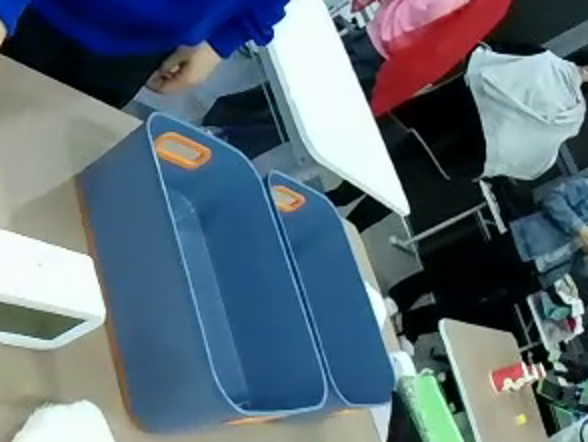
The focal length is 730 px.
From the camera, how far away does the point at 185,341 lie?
0.544 meters

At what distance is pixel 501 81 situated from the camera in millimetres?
3614

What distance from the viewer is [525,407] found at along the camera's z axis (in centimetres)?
262.2

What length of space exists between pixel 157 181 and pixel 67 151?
12.0 centimetres

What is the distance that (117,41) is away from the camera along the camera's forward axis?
0.820 metres

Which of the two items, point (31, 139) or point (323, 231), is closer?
point (31, 139)

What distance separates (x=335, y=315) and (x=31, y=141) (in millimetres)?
471

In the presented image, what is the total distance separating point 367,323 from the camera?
0.909 metres

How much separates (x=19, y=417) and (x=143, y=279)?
15.9cm

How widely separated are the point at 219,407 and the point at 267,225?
266mm

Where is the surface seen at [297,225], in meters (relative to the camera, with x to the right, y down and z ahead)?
(0.004, 0.005, 0.959)

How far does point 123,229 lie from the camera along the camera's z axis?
0.597 m

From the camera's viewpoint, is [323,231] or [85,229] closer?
[85,229]

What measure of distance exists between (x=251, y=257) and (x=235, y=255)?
2.0 centimetres

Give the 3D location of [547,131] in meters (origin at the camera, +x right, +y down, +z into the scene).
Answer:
(1.379, -0.475, 3.761)

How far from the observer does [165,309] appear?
0.560 m

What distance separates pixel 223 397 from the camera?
0.526 metres

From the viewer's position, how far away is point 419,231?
16.669 feet

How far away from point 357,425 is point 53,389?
1.777 feet

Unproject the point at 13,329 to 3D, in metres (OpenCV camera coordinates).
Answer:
(-0.187, 0.074, 0.458)
